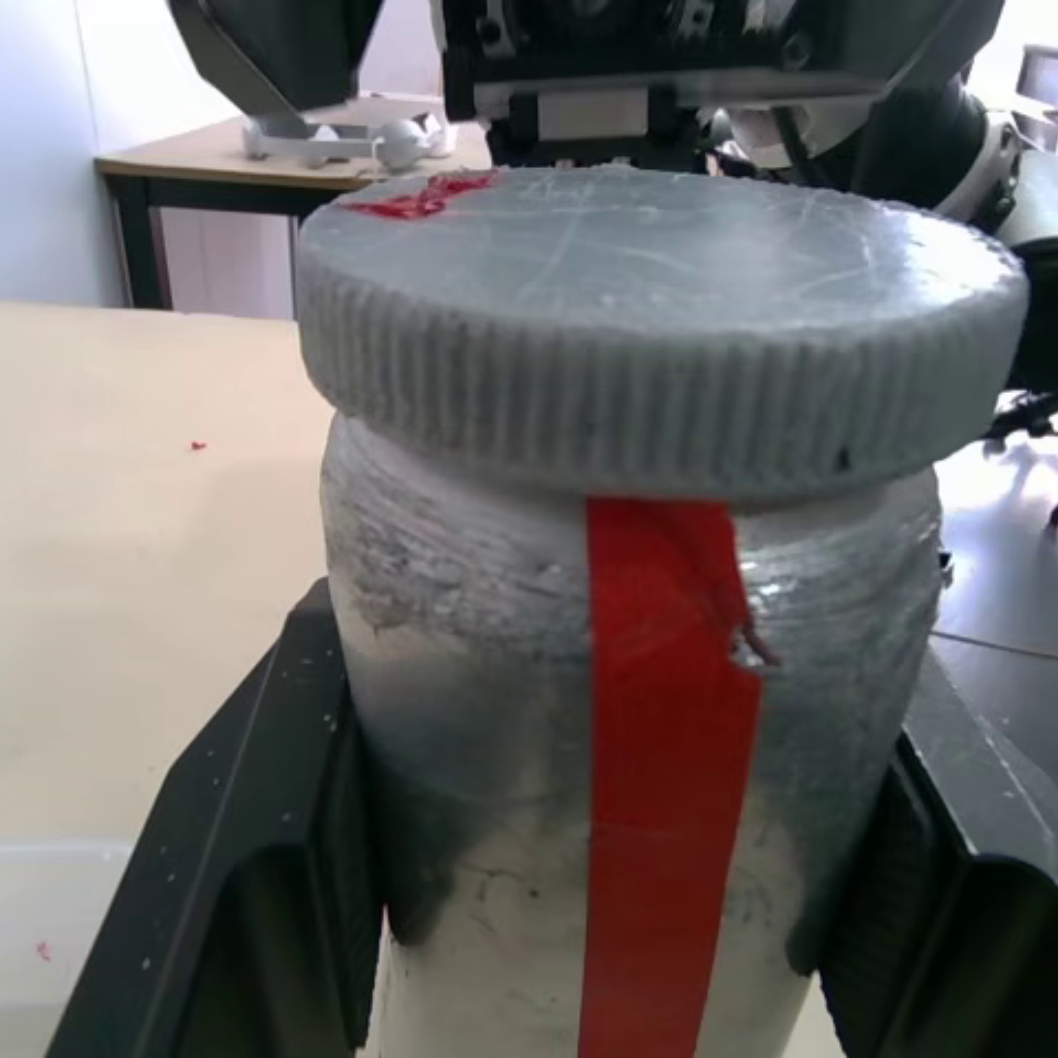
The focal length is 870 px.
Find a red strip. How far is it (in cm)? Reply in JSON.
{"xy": [695, 759], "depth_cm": 5.6}
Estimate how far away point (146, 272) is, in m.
1.15
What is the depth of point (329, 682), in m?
0.07
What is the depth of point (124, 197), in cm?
109.9
